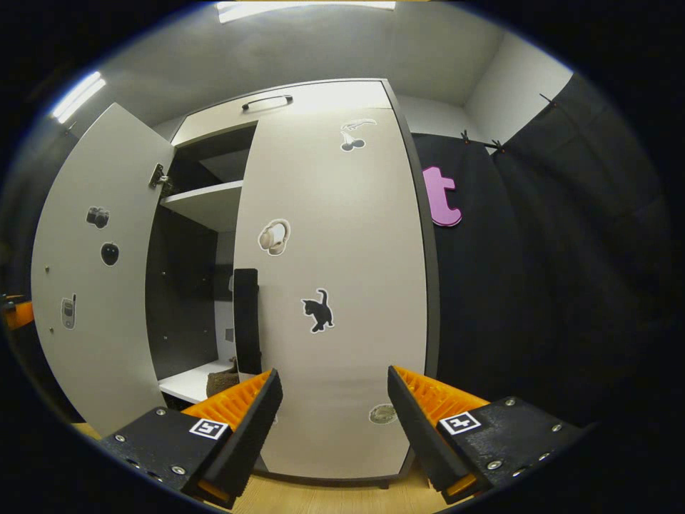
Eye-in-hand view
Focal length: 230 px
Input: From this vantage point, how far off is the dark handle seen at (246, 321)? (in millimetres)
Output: 241 millimetres
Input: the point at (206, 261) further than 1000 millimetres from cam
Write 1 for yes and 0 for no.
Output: 0
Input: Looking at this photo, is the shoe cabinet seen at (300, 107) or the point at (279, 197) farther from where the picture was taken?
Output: The shoe cabinet seen at (300, 107)
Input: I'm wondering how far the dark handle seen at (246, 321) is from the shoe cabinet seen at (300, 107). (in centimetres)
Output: 43.5 centimetres
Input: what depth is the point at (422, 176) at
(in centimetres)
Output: 29.3 centimetres
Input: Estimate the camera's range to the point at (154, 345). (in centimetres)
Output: 31.4 centimetres
